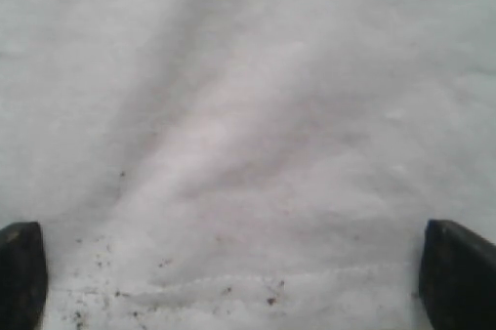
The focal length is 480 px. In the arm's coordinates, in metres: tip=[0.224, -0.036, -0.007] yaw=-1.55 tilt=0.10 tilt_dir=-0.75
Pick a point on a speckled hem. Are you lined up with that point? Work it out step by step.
Speckled hem: at (213, 291)
Going straight down, the gripper lands at: (236, 255)
Gap right in the image: about -0.006 m
Gap up in the image: about -0.008 m
Image right, in the arm's axes = (cos(yaw), sin(yaw)) = (cos(-1.55), sin(-1.55)) = (0.021, -1.000)
Image up, in the arm's axes = (-sin(yaw), cos(yaw)) = (1.000, 0.021)
Move = gap right * image right + gap up * image up = -0.006 * (0.021, -1.000) + (-0.008) * (1.000, 0.021) = (-0.008, 0.006) m
New position = tip + move = (0.224, -0.036) + (-0.008, 0.006) = (0.216, -0.030) m
Length of the move = sqrt((-0.008)^2 + 0.006^2) = 0.010 m
Lined up (within 0.02 m)? 0.010 < 0.02, so yes
